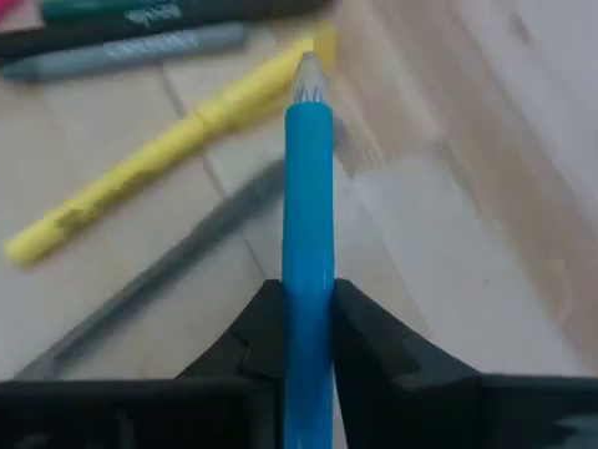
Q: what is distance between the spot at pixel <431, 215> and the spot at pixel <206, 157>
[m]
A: around 0.085 m
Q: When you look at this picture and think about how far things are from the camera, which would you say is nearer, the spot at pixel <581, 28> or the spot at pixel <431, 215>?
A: the spot at pixel <431, 215>
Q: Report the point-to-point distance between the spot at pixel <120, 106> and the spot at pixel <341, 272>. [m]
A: around 0.099 m
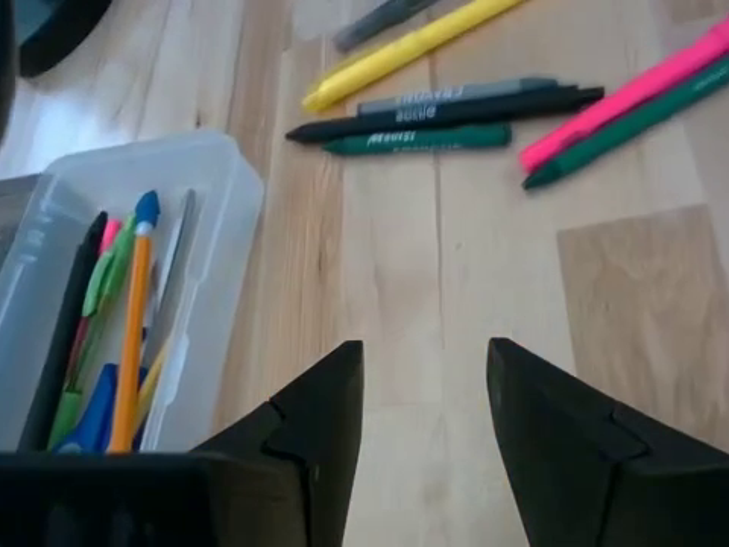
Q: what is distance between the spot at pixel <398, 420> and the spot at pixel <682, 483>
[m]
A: around 0.132 m
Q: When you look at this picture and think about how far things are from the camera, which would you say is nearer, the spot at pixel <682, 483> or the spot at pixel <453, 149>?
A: the spot at pixel <682, 483>
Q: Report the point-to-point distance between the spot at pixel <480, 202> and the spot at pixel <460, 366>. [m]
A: around 0.064 m
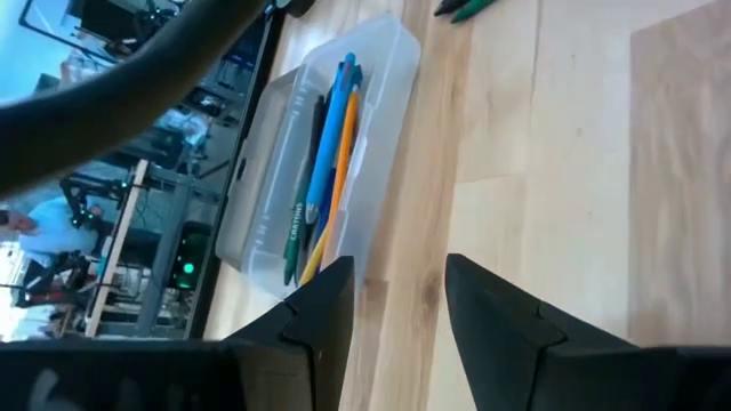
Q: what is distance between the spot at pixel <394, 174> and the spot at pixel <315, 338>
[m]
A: around 0.203 m
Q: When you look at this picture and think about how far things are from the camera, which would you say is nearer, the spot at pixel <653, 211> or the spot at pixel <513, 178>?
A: the spot at pixel <653, 211>
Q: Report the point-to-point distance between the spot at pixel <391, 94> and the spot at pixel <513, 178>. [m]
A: around 0.105 m
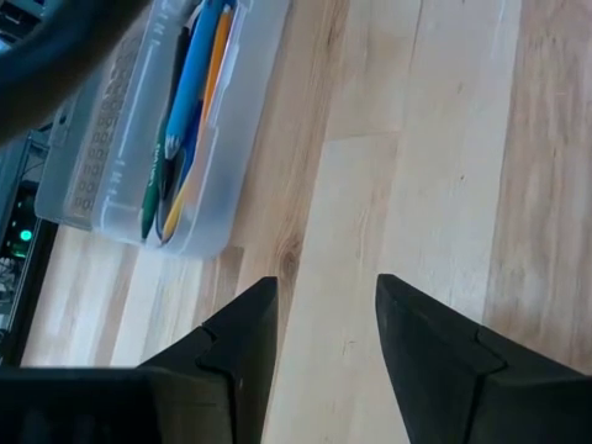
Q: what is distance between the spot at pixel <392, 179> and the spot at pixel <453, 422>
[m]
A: around 0.118 m
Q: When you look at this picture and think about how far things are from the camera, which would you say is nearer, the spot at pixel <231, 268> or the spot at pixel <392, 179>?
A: the spot at pixel <392, 179>
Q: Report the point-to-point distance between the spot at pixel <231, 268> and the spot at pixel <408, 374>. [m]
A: around 0.159 m
